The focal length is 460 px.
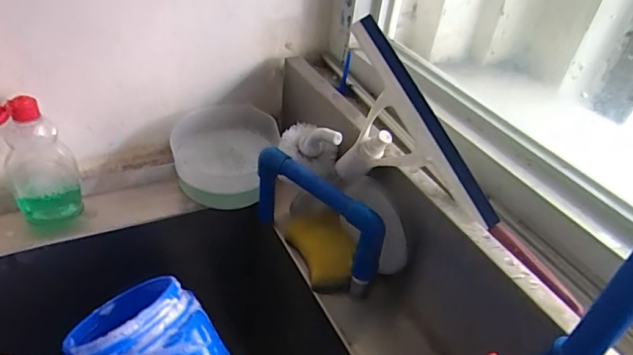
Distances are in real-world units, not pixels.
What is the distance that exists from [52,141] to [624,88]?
881mm

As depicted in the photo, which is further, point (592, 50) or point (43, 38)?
point (592, 50)

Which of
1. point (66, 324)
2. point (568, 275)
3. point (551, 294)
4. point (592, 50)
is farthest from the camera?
point (592, 50)

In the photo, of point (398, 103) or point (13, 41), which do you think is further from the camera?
point (13, 41)

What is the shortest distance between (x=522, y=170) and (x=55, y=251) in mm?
534

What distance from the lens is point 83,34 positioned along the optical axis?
21.10 inches

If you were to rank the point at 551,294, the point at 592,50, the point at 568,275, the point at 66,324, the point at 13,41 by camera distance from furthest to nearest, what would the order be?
the point at 592,50
the point at 66,324
the point at 13,41
the point at 568,275
the point at 551,294

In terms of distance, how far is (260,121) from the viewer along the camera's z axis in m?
0.671

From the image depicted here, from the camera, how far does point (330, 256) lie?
0.547m

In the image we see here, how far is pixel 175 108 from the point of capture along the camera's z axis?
0.645m

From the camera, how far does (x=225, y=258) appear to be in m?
0.702

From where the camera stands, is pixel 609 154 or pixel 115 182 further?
pixel 609 154

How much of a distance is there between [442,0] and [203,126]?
1.399 ft

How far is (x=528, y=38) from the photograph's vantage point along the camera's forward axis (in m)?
0.793

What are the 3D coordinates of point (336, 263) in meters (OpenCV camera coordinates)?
(0.023, 0.101, 0.539)

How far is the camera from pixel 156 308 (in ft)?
1.343

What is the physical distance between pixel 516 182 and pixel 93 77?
1.635 feet

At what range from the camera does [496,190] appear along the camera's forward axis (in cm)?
48.1

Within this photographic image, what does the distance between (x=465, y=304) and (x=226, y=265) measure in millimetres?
366

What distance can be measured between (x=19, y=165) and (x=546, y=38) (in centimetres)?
81.3

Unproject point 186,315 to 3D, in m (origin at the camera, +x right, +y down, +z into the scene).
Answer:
(-0.121, 0.129, 0.427)

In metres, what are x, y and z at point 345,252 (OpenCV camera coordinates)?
(0.035, 0.090, 0.548)

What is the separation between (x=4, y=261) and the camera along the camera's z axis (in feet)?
1.701
